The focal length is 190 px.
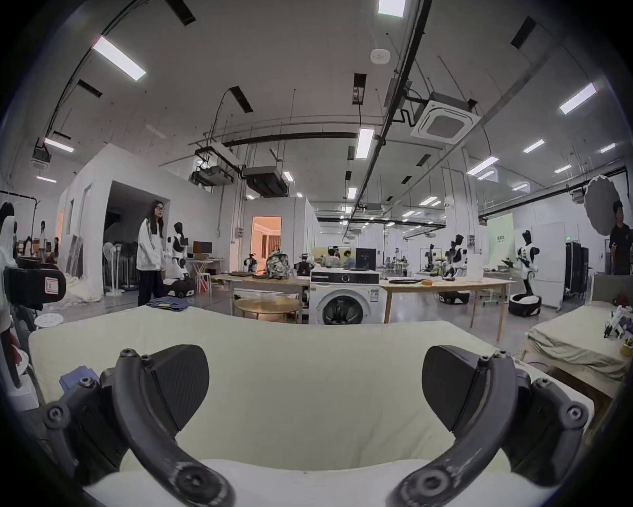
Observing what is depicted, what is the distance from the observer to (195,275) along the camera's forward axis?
419.2 cm

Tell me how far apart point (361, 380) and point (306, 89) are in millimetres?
5757

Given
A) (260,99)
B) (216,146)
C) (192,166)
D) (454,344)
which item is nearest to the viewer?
(454,344)

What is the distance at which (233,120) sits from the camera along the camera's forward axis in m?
4.917

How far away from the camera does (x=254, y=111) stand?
459.9cm

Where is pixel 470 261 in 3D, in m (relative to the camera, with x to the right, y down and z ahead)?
(1.728, 0.086, 1.686)

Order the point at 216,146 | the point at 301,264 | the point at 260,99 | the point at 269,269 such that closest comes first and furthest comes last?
1. the point at 269,269
2. the point at 301,264
3. the point at 216,146
4. the point at 260,99

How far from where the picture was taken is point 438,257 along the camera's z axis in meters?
5.916

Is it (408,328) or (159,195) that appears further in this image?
(159,195)

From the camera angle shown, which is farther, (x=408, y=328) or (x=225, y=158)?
(x=225, y=158)

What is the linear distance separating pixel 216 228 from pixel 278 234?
2258 mm

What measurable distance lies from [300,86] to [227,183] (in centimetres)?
401.7

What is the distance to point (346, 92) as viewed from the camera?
3884 mm

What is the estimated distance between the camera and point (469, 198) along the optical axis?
5213mm

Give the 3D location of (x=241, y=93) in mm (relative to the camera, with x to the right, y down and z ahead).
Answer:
(-2050, -4402, 3766)

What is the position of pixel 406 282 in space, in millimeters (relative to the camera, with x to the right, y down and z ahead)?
(859, 270, 1673)

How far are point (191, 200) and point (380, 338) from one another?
612.5 cm

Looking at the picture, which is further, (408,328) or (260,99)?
(260,99)

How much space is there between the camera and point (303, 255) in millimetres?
3086

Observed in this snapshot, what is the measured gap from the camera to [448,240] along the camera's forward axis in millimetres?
5760

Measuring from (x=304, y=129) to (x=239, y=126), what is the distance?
7.391 feet

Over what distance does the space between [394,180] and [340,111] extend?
5.569m

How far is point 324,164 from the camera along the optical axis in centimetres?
821.5
